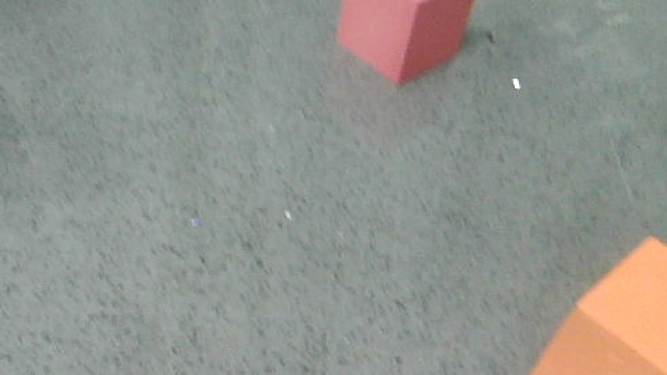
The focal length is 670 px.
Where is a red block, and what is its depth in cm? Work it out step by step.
Pixel: (404, 21)
Endpoints: (340, 25), (466, 25)
Size in the image = 466 - 340 = 126 px
Physical size: about 8.5 cm
Depth = focal length * physical size / size in the image = 670 * 8.5 / 126 = 45.2 cm
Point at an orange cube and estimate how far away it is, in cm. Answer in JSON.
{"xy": [616, 368], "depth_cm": 27.3}
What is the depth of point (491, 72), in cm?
46.9
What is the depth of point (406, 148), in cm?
41.6
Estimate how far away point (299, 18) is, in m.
0.498
